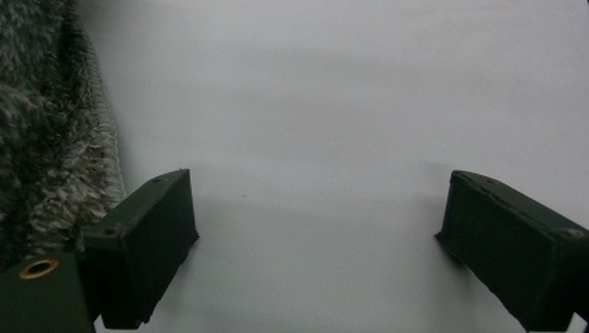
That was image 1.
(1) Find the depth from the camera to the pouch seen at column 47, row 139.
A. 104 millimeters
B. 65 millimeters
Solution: A
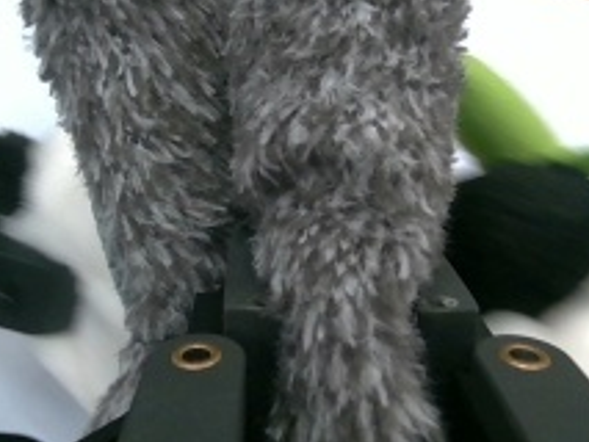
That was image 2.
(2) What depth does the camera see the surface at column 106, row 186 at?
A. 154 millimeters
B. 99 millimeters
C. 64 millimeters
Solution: B
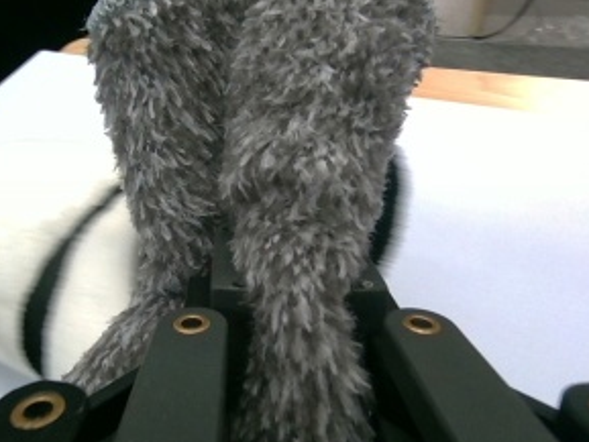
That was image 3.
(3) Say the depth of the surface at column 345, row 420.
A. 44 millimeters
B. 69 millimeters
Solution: B
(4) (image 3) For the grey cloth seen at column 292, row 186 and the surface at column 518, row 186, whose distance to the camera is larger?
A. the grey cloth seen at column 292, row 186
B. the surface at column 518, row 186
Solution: B
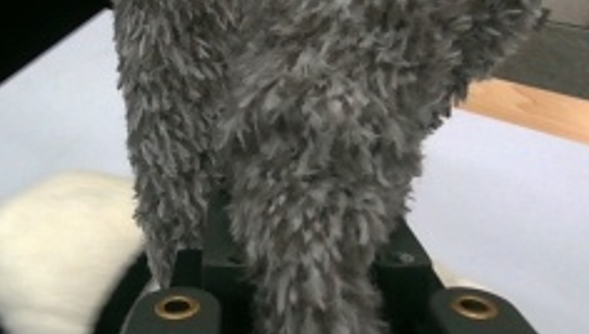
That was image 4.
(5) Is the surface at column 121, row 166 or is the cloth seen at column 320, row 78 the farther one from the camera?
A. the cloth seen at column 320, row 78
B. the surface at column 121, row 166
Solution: B
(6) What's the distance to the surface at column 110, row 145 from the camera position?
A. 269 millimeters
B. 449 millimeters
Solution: B
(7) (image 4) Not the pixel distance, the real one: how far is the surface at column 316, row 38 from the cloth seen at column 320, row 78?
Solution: 7 millimeters
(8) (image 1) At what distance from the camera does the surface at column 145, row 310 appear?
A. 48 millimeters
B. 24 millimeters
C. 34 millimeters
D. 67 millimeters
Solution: D
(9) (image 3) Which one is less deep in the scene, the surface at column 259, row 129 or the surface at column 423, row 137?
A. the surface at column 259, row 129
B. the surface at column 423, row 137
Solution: A
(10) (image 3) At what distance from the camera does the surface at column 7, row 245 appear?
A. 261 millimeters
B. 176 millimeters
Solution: B
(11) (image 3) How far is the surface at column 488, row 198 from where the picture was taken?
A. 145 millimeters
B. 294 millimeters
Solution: B
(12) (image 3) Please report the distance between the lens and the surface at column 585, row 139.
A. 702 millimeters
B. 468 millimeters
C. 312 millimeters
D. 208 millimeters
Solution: C
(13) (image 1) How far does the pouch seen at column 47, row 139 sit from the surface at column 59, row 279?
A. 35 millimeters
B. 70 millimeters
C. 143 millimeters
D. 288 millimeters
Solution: B
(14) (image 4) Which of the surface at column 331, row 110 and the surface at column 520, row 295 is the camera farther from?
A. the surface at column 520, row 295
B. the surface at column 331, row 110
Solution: A
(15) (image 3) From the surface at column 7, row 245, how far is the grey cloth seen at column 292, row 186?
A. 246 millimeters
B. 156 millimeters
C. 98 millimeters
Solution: B
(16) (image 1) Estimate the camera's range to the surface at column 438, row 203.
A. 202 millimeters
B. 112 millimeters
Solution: B
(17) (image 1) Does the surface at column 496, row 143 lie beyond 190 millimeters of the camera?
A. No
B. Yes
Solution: A
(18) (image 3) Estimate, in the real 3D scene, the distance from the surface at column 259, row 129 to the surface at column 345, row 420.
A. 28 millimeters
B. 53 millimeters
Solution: B
